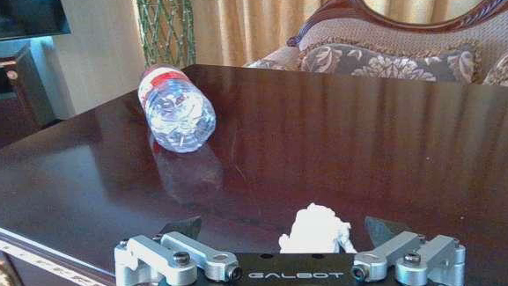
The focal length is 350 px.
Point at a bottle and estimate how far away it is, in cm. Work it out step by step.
Location: (180, 114)
Edge pixels: (151, 127), (196, 88)
Span in pixels = √((196 - 151)² + (127 - 88)²) = 60 px
Actual span ≈ 6.0 cm
Depth = focal length · actual span / span in pixels = 350 · 6.0 / 60 = 35.0 cm
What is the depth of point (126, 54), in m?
2.616
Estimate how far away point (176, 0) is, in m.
1.818
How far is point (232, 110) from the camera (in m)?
0.455
